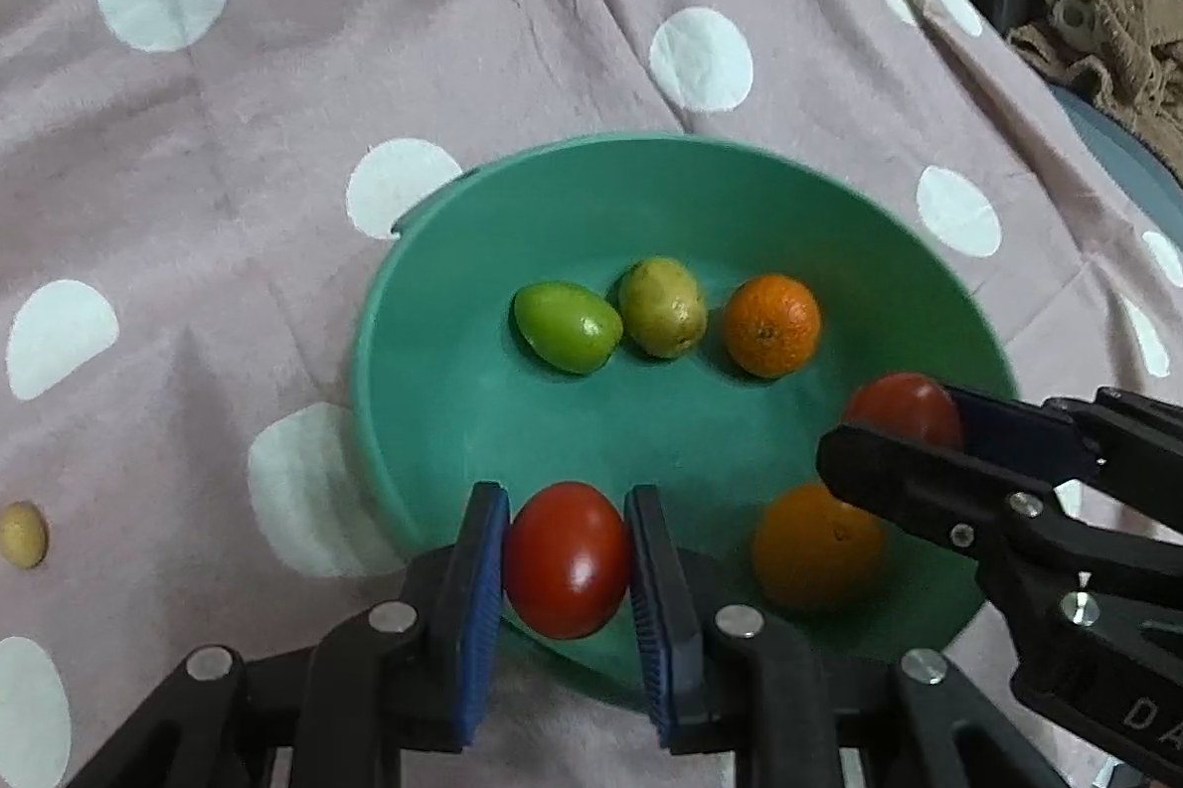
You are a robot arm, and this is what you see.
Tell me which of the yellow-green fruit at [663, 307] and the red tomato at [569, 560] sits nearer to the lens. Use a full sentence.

Measured from the camera, the closer of the yellow-green fruit at [663, 307] and the red tomato at [569, 560] is the red tomato.

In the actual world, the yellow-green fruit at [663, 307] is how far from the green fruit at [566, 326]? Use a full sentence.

A string stretched from the yellow-green fruit at [663, 307] to the green fruit at [566, 326] would measure 4.0 cm.

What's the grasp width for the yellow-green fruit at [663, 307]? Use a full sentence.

To fit around the yellow-green fruit at [663, 307], the fingers should spread 3.5 cm.

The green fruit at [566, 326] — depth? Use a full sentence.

The estimated depth of the green fruit at [566, 326] from the camera is 23.3 cm.

